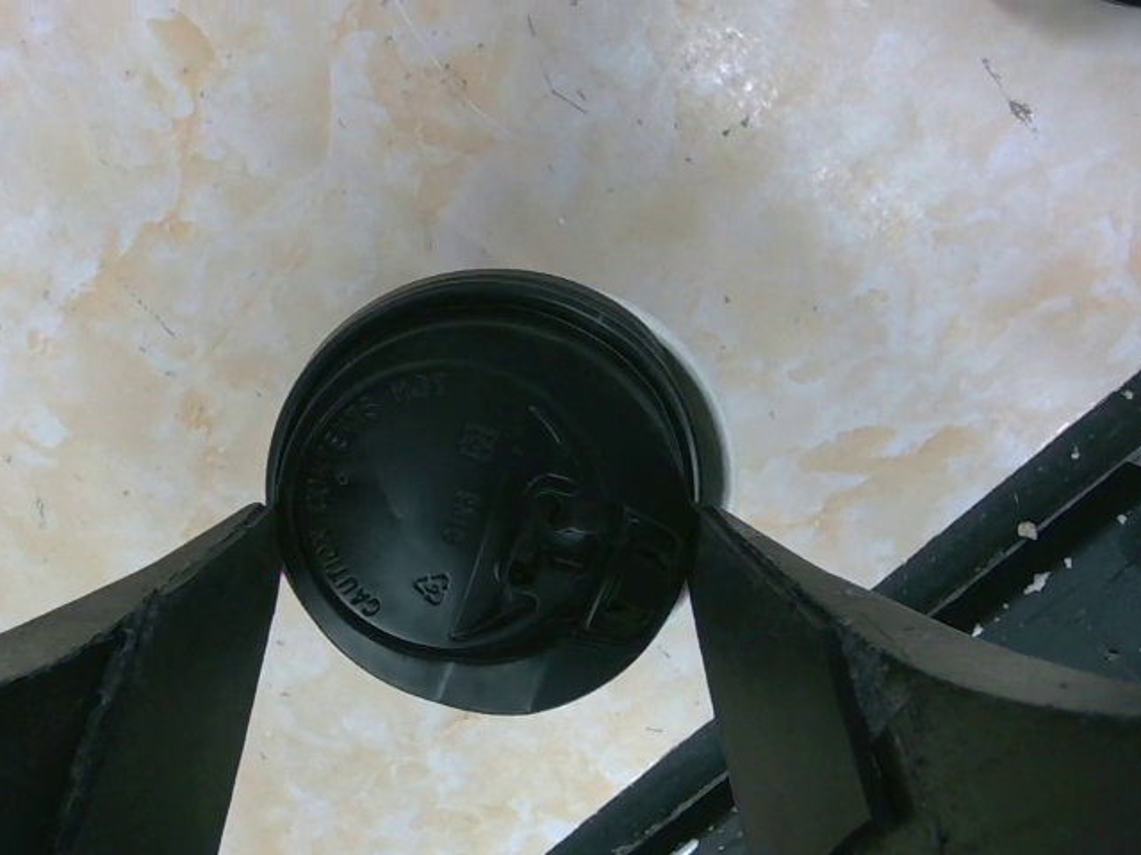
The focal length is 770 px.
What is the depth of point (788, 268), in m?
0.231
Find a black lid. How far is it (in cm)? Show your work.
Pixel: (498, 446)
Edges: (407, 689), (569, 282)
Span in the image = sqrt((569 - 407)**2 + (689 - 282)**2) = 438 px
Actual span ~ 9.0 cm
Depth = focal length * actual span / span in the image = 770 * 9.0 / 438 = 15.8 cm
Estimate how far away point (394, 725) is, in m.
0.289
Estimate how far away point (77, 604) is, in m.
0.098
